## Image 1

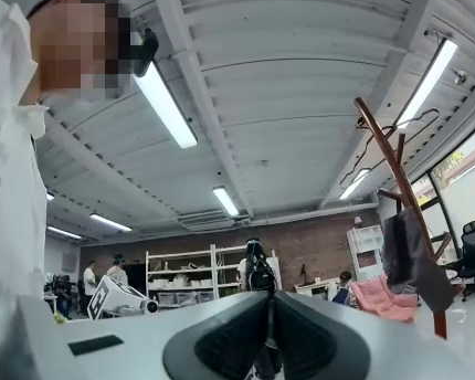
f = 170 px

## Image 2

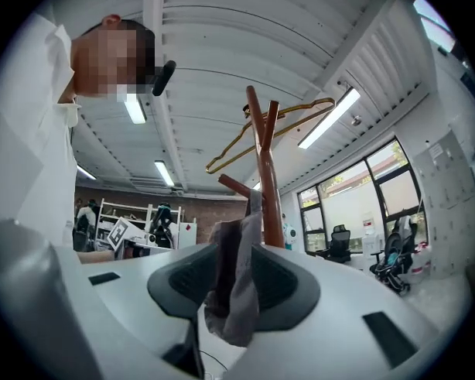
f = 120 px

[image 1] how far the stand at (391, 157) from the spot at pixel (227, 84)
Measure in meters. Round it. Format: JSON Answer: {"answer_m": 1.7}
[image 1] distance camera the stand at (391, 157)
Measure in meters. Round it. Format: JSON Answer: {"answer_m": 0.4}
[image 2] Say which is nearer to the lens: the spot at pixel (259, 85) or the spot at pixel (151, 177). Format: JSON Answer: {"answer": "spot at pixel (259, 85)"}
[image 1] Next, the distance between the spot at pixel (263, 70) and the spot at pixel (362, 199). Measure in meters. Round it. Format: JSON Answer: {"answer_m": 4.5}
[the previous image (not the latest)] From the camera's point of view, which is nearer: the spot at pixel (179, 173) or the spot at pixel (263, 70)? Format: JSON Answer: {"answer": "spot at pixel (263, 70)"}
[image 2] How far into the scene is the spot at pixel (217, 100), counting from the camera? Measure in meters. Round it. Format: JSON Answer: {"answer_m": 1.4}
